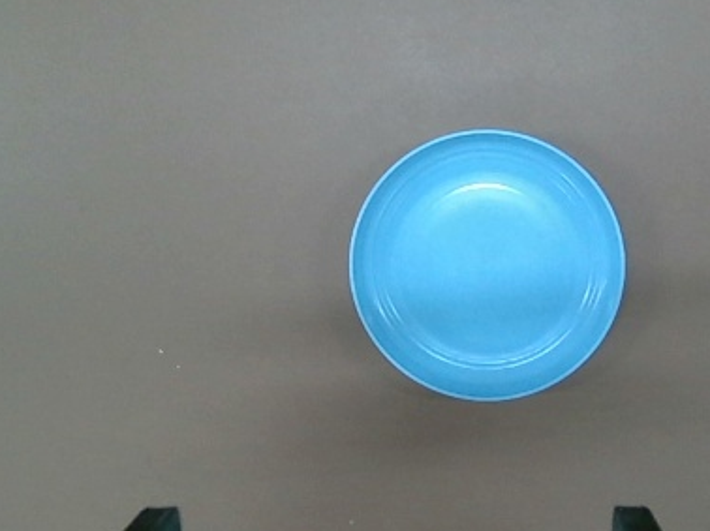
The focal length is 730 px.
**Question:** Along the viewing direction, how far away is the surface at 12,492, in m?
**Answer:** ~0.637 m

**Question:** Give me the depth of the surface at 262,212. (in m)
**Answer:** ~0.564 m

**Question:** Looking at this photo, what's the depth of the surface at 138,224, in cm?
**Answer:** ~58.2 cm

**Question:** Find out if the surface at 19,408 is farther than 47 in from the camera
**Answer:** nope

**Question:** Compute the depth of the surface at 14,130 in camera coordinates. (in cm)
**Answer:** ~58.7 cm

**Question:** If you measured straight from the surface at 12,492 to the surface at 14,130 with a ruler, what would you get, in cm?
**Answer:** ~29.5 cm

